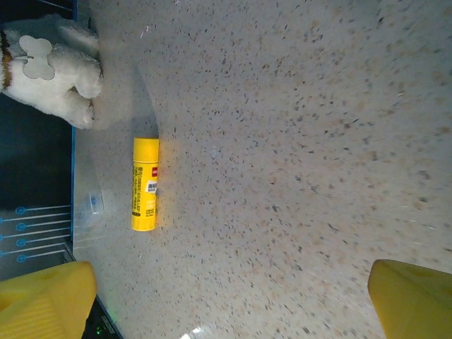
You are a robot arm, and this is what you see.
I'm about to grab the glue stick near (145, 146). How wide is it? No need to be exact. 2 centimeters
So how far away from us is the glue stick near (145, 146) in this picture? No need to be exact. 28 centimeters
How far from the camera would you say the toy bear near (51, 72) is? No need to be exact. 37 centimeters
